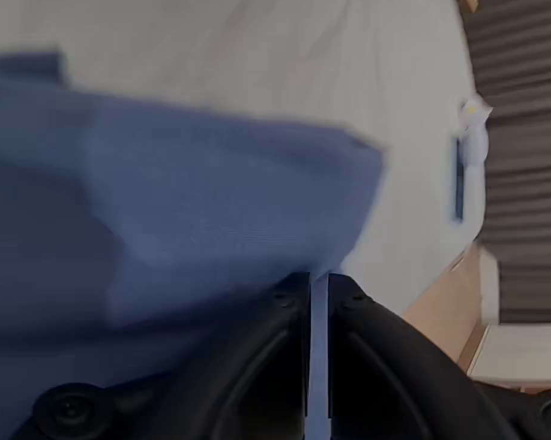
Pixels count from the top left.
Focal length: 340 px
**Looking at this photo, is the point at (229, 5) farther from the camera than the point at (535, 133)? (yes/no)**
no

**distance the point at (388, 33) and the point at (505, 271)
Measure in feet.**
9.3 feet

**Going by depth from the camera, is the point at (544, 97) the nearer one relative to the point at (505, 271)? (yes/no)**
yes

